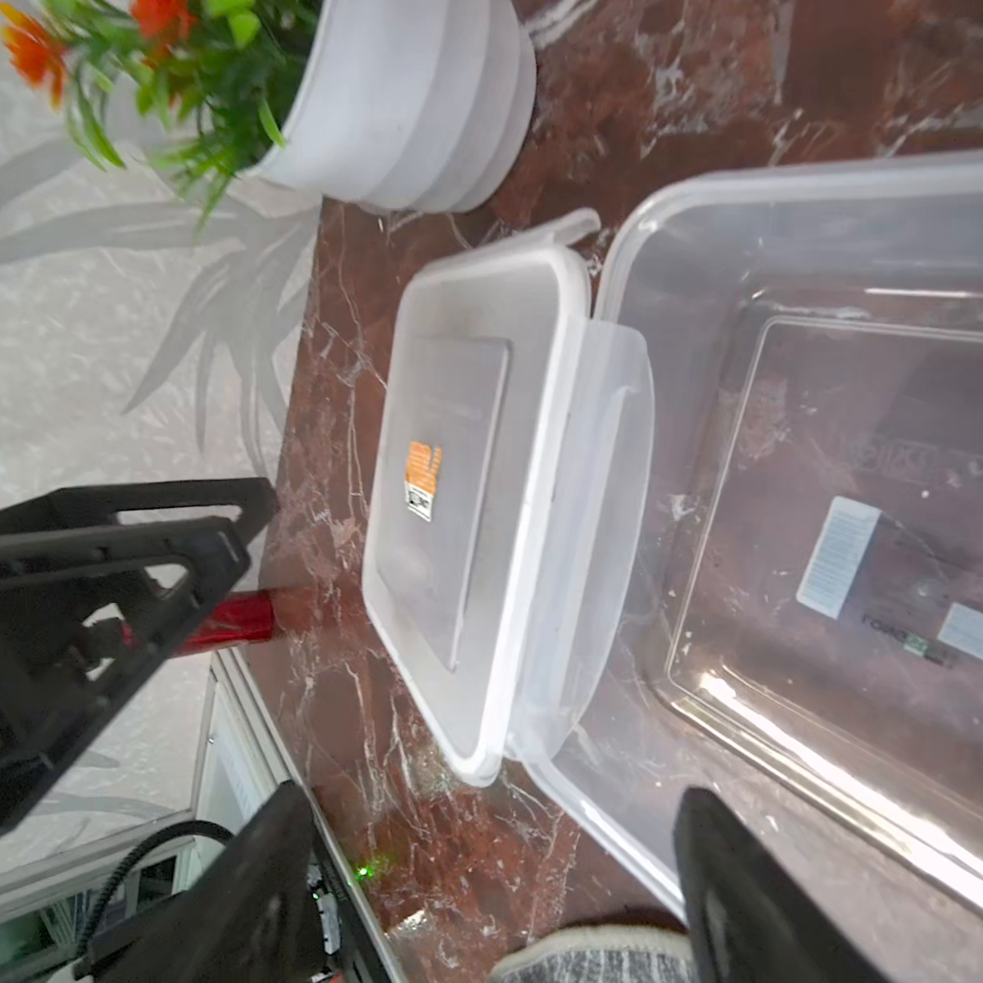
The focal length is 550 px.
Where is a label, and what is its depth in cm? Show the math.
Location: (852, 517)
Endpoints: (814, 609), (859, 502)
Size in the image = sqrt((859 - 814)^2 + (609 - 502)^2) = 116 px
True size: about 3.5 cm
Distance from the camera = focal length * true size / size in the image = 550 * 3.5 / 116 = 16.6 cm
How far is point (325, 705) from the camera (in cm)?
44.1
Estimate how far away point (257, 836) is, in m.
0.08
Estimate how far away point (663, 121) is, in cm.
22.3
